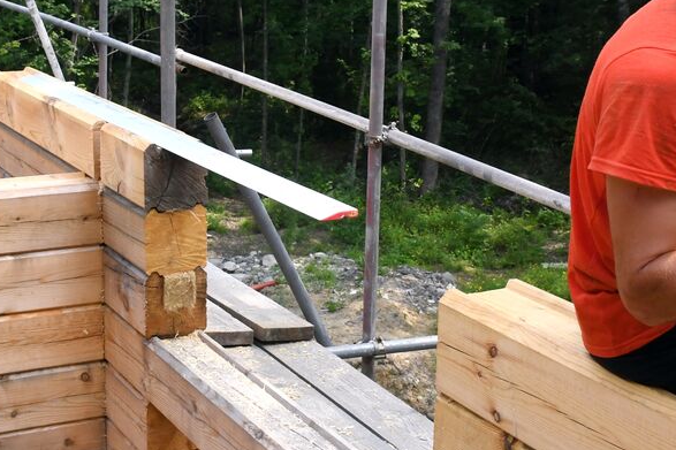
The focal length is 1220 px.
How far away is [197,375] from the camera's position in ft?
10.1

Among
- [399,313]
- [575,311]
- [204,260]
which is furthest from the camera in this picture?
[399,313]

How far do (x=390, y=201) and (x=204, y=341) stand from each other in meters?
17.6

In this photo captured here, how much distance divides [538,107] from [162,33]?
19238 millimetres

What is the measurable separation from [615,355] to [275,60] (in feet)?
77.9

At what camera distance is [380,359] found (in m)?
11.7

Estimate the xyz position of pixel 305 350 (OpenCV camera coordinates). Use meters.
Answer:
(-0.09, 0.36, 3.49)

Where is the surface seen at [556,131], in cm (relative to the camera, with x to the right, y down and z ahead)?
(447, -191, 2491)

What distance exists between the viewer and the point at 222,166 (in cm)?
288

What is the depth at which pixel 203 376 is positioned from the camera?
3.06 meters

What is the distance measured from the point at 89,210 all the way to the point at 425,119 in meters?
21.4

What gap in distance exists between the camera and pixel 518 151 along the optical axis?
82.6ft

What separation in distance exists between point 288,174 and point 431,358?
397 inches

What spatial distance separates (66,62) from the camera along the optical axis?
65.9ft

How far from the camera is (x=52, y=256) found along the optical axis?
3.49m

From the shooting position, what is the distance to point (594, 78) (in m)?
1.79

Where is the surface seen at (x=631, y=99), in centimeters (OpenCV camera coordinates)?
(42, -18, 172)

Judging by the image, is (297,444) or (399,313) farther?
(399,313)

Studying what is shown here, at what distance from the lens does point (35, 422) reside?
11.6 ft

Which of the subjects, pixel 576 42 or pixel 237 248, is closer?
pixel 237 248

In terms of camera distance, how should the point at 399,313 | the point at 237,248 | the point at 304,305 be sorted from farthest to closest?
1. the point at 237,248
2. the point at 399,313
3. the point at 304,305

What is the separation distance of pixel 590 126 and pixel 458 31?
78.3ft

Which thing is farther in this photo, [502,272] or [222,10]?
[222,10]
